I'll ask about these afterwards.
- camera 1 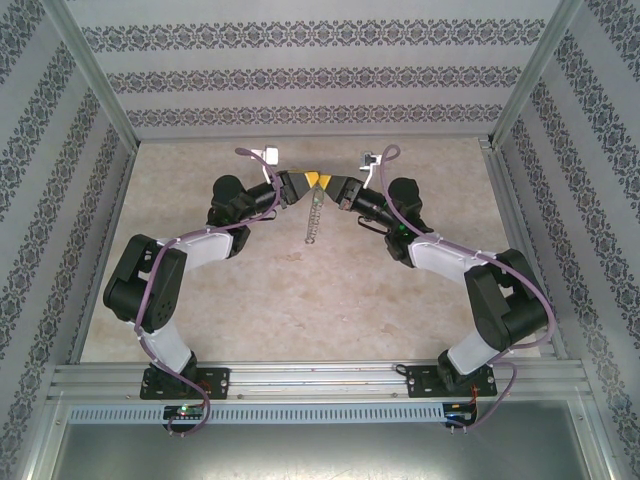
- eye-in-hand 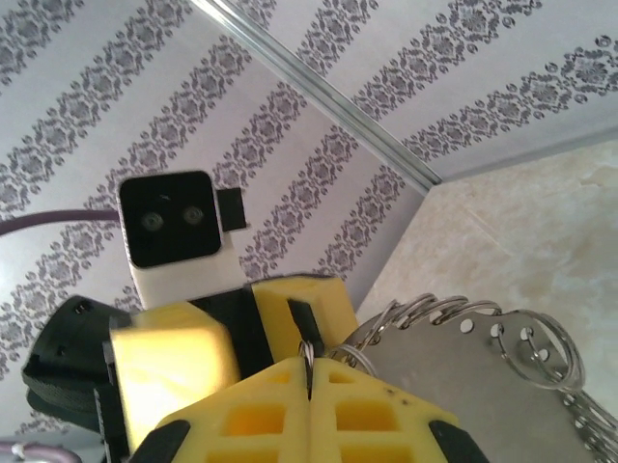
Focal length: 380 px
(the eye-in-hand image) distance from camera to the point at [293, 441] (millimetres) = 59
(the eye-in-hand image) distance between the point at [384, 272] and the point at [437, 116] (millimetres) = 294
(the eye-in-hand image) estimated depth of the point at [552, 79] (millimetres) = 461
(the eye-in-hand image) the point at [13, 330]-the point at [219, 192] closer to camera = point at [219, 192]
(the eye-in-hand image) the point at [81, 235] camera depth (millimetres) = 639
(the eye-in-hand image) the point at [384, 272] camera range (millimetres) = 723
